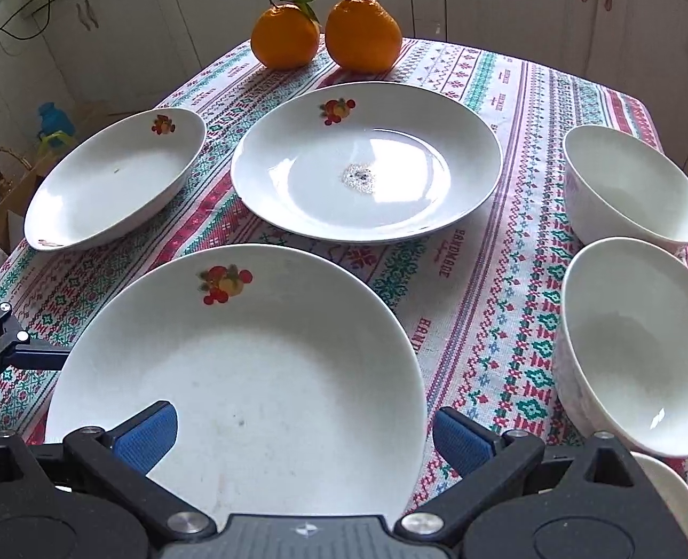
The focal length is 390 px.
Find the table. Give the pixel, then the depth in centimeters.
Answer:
(523,291), 21.4 centimeters

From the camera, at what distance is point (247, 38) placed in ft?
3.53

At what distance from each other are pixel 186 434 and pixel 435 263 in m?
0.17

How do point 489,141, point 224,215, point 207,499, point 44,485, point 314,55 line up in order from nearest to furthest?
point 44,485, point 207,499, point 489,141, point 224,215, point 314,55

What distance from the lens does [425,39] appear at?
919 millimetres

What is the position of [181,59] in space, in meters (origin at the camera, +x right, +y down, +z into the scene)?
(-0.563, -0.819, 1.204)

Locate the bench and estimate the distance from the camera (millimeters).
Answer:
(480,291), 217 millimeters

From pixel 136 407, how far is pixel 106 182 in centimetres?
23.8

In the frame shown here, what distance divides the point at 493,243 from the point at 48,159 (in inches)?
46.45

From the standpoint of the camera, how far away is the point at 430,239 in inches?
9.58

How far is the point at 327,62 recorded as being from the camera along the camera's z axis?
428mm

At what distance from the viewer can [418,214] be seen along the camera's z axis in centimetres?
24.7

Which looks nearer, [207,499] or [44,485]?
[44,485]

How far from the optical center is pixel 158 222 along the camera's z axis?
0.28m

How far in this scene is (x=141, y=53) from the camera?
121.0 cm

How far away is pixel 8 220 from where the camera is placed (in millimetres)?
795

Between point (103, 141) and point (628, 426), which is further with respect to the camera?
point (103, 141)

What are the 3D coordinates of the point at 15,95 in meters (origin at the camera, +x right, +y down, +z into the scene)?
(-1.409, -0.874, 1.164)

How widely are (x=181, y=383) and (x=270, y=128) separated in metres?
0.20
